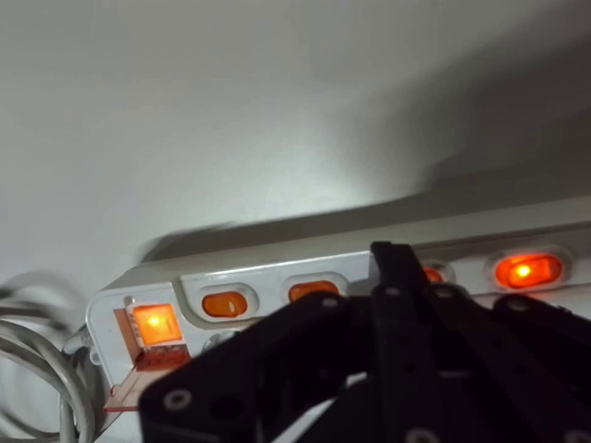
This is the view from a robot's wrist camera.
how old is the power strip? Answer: can't tell from the photo
At what distance from the camera does the lit main switch at (156, 325) appear? Answer: around 0.217 metres
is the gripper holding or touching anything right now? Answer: It's in front of the power strip with no clear grasp, and I can't tell if it's touching it.
From where the camera is, is the point at (460, 118) the more distant one compared to the point at (561, 245)? Return a boolean. Answer: true
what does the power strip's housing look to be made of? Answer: plastic, by the look of it
I want to know how far the point at (402, 83) is from the camera. Answer: around 0.191 metres
